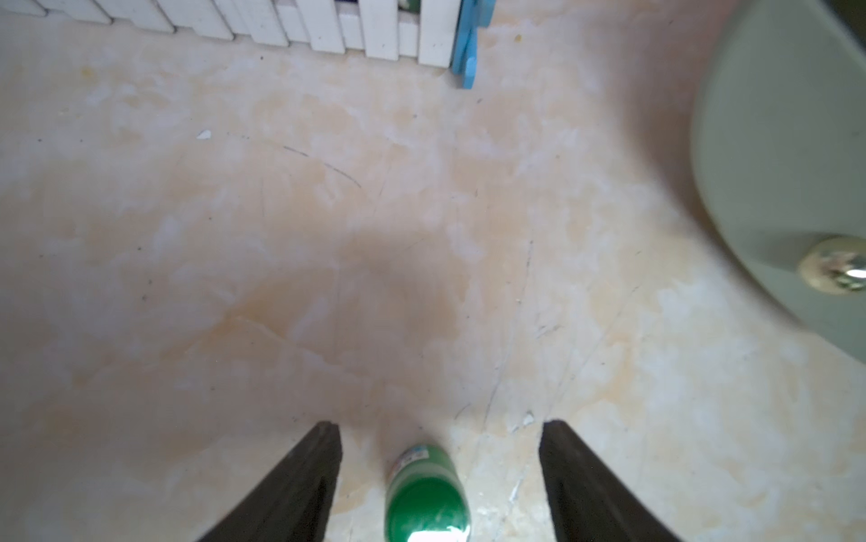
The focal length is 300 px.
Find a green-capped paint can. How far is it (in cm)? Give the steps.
Position in the image: (426, 492)
Edge pixels: (386, 492), (464, 492)
Size in pixels = 464 - 386 = 78 px
Physical size ≈ 3.0 cm
Distance = focal length · physical size / size in pixels = 300 · 3.0 / 78 = 11.5 cm
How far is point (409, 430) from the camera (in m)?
0.151
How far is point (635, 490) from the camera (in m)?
0.159
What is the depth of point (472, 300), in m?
0.167
